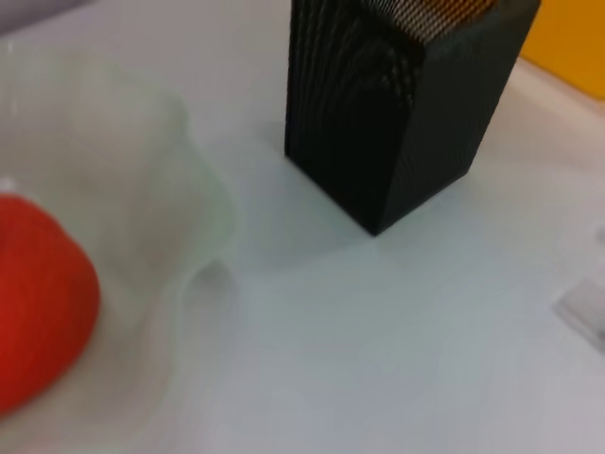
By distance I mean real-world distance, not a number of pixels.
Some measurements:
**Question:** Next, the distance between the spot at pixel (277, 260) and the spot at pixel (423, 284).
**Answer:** 0.070 meters

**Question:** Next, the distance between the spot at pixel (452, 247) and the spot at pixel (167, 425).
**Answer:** 0.155 meters

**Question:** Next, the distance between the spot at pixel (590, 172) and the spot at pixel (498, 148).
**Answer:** 0.050 meters

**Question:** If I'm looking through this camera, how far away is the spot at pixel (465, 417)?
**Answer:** 0.234 meters

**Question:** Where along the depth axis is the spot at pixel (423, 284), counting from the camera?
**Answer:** 0.271 meters

